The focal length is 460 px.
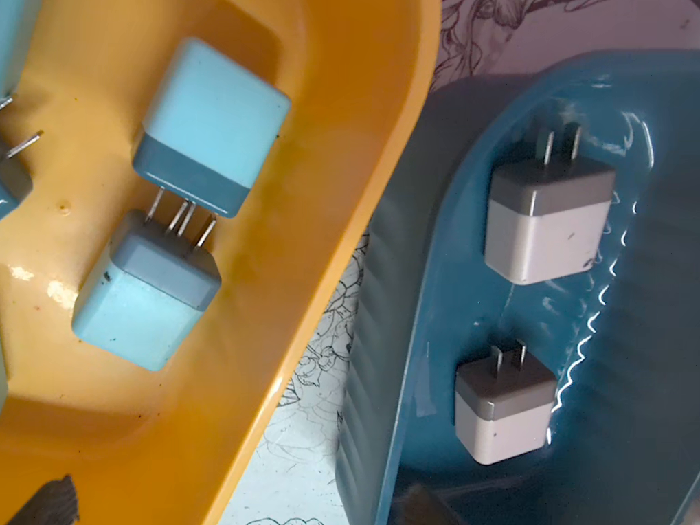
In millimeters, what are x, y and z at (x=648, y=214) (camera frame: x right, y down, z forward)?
(140, -23, 264)

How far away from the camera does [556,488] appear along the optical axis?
0.306 meters

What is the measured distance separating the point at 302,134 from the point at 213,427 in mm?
110

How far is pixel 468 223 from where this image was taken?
0.776 ft

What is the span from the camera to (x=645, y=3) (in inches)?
8.92

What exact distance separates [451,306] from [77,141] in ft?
0.623

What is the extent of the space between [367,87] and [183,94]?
0.057 meters

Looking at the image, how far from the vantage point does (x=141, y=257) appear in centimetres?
15.1

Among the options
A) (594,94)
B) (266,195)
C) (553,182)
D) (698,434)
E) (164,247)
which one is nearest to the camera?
(164,247)

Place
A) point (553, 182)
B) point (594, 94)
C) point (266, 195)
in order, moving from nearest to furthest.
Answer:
point (266, 195) < point (553, 182) < point (594, 94)

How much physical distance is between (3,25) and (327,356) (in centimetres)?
18.7

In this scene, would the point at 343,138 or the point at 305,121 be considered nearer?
the point at 343,138

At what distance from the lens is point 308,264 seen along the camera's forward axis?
5.86 inches

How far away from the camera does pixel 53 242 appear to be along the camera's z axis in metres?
0.162

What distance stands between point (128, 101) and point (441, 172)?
111 mm

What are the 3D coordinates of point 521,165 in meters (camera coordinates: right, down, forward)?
(0.070, -0.040, 0.221)

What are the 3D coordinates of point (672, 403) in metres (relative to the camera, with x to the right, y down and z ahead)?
(0.147, 0.062, 0.262)

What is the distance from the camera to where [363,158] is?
0.455 feet

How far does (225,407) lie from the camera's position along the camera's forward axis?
6.65 inches

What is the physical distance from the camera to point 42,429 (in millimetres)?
187

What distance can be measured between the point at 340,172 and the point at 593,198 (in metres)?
0.125

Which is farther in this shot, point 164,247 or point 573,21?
point 573,21
